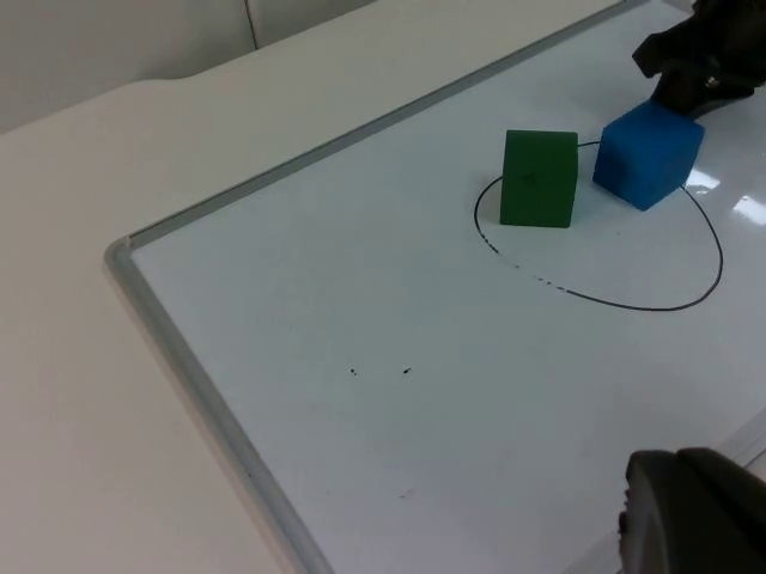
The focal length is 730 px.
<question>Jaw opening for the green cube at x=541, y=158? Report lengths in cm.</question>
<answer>Approx. 4.8 cm.</answer>
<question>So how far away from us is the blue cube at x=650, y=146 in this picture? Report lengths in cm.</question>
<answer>Approx. 50.5 cm.</answer>
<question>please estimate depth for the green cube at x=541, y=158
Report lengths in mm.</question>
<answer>Approx. 504 mm.</answer>
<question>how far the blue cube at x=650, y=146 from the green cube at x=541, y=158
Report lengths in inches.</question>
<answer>Approx. 2.9 in.</answer>
